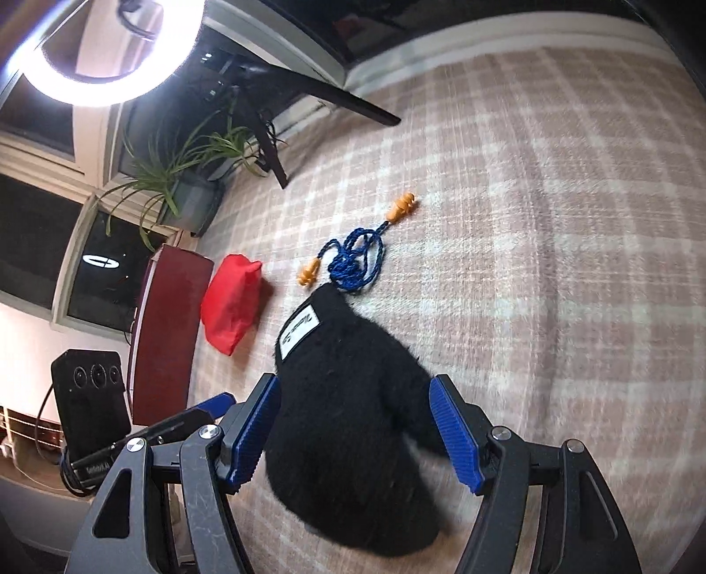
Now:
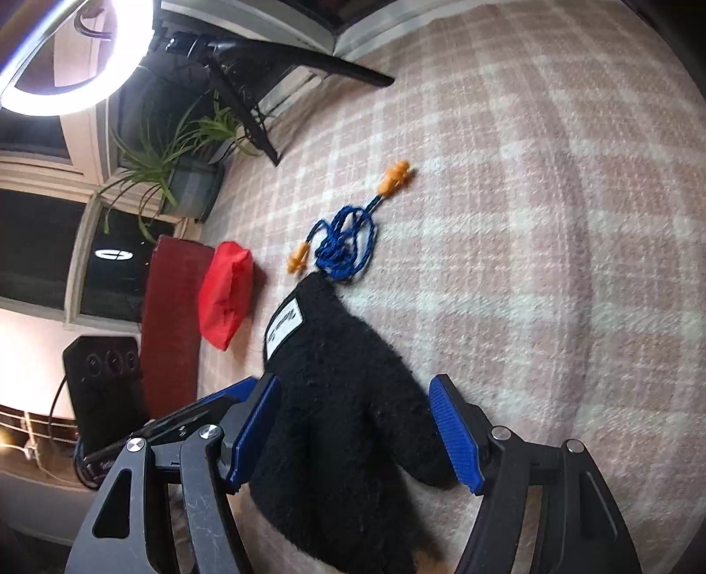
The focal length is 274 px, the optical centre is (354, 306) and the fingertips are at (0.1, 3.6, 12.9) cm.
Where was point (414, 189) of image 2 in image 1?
[418, 217]
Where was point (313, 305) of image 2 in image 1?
[328, 311]
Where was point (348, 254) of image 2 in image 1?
[358, 269]
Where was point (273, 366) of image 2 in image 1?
[289, 364]
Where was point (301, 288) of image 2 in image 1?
[316, 296]
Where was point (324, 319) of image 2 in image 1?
[340, 322]
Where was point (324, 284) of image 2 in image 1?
[337, 293]
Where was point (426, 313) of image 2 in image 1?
[427, 315]
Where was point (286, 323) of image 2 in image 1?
[302, 326]
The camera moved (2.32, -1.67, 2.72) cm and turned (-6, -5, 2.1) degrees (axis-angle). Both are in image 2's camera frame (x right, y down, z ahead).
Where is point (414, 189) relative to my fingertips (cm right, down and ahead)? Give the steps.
Match in image 1: (418, 217)
Lens distortion: small
Corrected for the turn = (418, 217) rotated by (6, 5, -2.1) degrees = (443, 178)
Shift in x = 443 - 414 = 29 px
Pixels from centre = 443 - 354 = 89 px
Depth = (focal length * move right - pixels from centre * move ahead) / shift = (274 * 2.32 - 89 * 2.72) / 29 = (635.68 - 242.08) / 29 = 393.6 / 29 = 13.6 cm
Right of the camera ~ 3.3 cm
Down from the camera ~ -6.4 cm
Offset = (right, down, depth) - fingertips = (3.3, -6.4, 13.6) - (0.1, 3.6, 12.9) = (3.2, -10.0, 0.7) cm
Is that point where the fingertips would close? no
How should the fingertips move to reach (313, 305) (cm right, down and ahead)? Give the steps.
Match in image 1: (328, 311)
Lens distortion: small
Corrected for the turn = (328, 311) rotated by (6, 5, -2.1) degrees = (352, 283)
Shift in x = 352 - 313 = 39 px
Pixels from centre = 352 - 354 = -2 px
Depth = (focal length * move right - pixels from centre * move ahead) / shift = (274 * 2.32 - (-2) * 2.72) / 39 = (635.68 - (-5.44)) / 39 = 641.12 / 39 = 16.4 cm
Right of the camera = (x - centre x) * depth / focal length = (313 - 354) * 16.4 / 274 = -2.5 cm
Down from the camera = (y - centre y) * depth / focal length = (305 - 306) * 16.4 / 274 = -0.1 cm
Offset = (right, down, depth) - fingertips = (-2.5, -0.1, 16.4) - (0.1, 3.6, 12.9) = (-2.6, -3.7, 3.5) cm
Is that point where the fingertips would close? no
